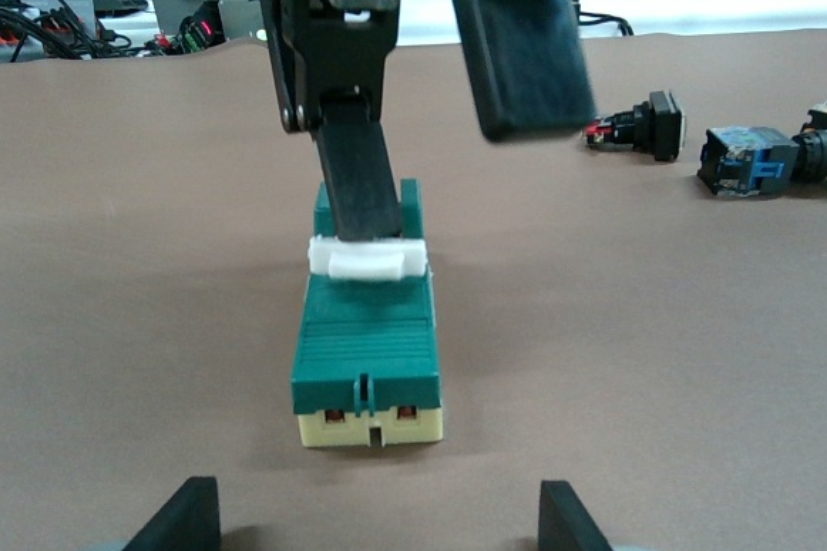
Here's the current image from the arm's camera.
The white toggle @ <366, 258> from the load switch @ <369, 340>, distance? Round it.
roughly 3 centimetres
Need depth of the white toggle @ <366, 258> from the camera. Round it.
roughly 18 centimetres
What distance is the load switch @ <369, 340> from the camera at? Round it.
roughly 17 centimetres
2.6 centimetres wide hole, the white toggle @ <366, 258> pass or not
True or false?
true
